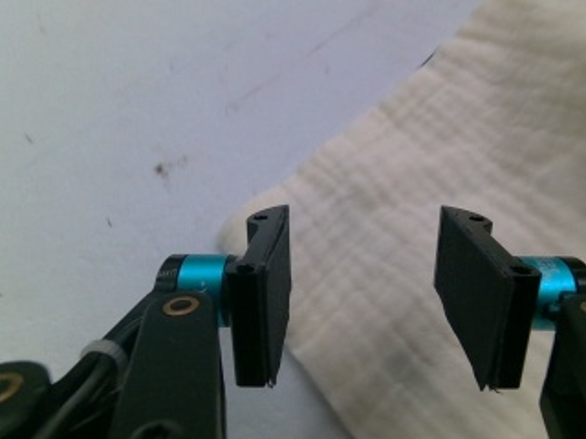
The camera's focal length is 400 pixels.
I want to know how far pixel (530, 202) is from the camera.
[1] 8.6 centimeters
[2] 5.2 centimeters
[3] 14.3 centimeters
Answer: [3] 14.3 centimeters
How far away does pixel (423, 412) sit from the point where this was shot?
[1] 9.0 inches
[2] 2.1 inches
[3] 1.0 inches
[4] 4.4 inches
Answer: [4] 4.4 inches
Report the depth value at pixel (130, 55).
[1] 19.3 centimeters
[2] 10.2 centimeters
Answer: [1] 19.3 centimeters
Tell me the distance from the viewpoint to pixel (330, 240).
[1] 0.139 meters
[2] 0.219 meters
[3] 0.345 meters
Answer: [1] 0.139 meters
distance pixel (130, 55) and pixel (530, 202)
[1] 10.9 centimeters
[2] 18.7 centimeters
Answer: [2] 18.7 centimeters
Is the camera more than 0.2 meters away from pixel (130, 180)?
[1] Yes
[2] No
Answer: [2] No
